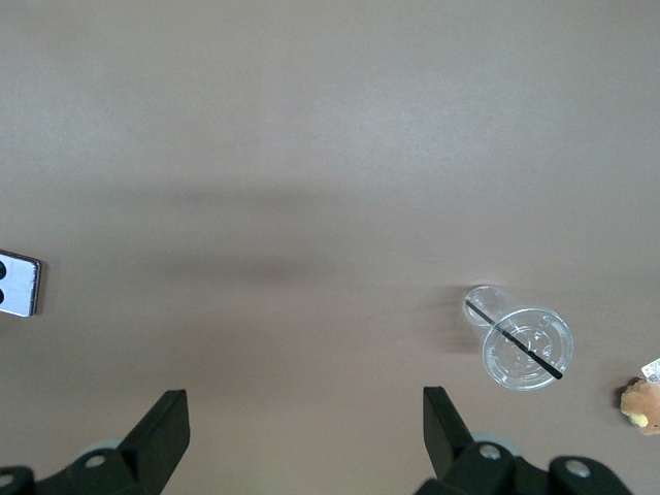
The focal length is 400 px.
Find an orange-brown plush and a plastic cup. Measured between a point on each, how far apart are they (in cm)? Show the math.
Orange-brown plush: at (640, 399), depth ≈ 57.0 cm
Plastic cup: at (526, 339), depth ≈ 43.3 cm
Offset across the image ≈ 26.1 cm
Depth offset = 57.0 - 43.3 = 13.7 cm
Distance = √(offset across the image² + depth offset²) = √(26.1² + 13.7²) = 29.5 cm
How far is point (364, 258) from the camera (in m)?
0.56
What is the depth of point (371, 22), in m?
0.49
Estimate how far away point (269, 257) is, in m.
0.56
